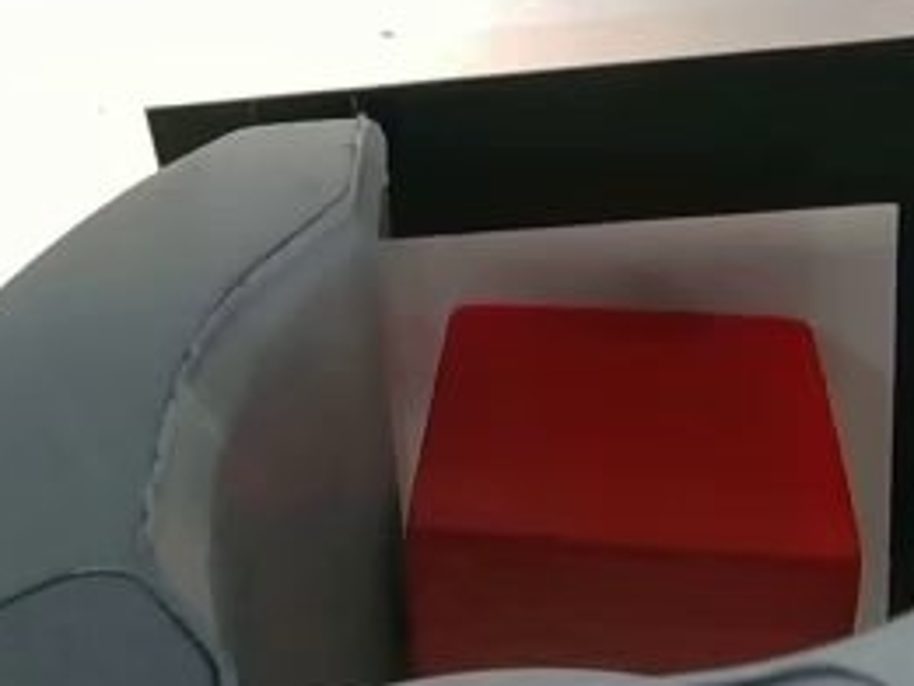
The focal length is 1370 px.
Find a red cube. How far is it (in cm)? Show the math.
Location: (632, 502)
Opposite edges: (413, 490), (844, 484)
Span in pixels = sqrt((844 - 413)^2 + (490 - 484)^2) = 431 px
True span: about 3.9 cm
Depth = focal length * true span / span in pixels = 1370 * 3.9 / 431 = 12.4 cm
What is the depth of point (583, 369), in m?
0.14
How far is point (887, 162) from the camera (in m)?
0.14
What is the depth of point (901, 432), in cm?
15.6
